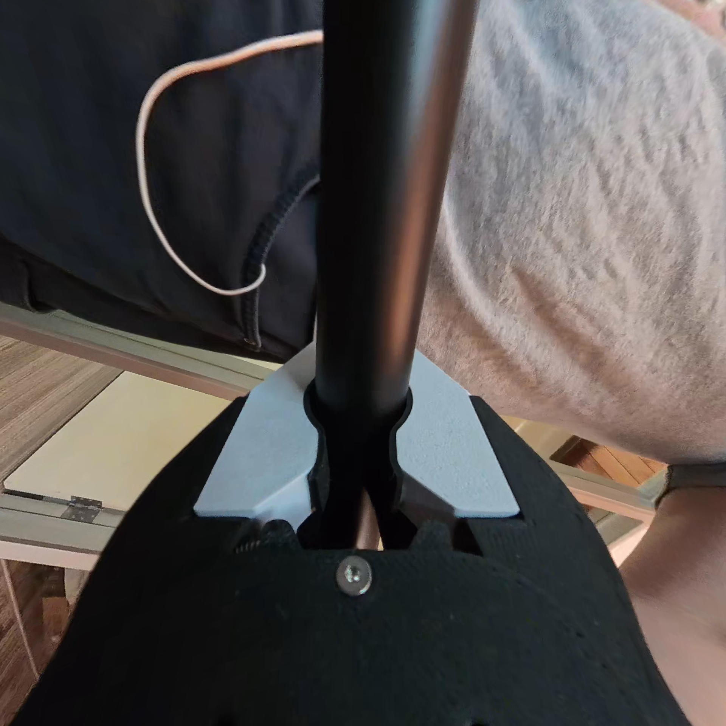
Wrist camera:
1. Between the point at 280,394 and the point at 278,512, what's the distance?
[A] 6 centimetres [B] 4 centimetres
B
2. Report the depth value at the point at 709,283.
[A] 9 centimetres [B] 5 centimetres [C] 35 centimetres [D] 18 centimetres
D
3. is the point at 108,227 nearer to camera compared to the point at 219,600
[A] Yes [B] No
B
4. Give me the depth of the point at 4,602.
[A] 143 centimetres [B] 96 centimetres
A
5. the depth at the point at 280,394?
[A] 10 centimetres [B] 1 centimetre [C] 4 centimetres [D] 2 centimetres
A
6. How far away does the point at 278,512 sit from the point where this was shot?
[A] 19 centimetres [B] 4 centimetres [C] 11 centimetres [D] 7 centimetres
D
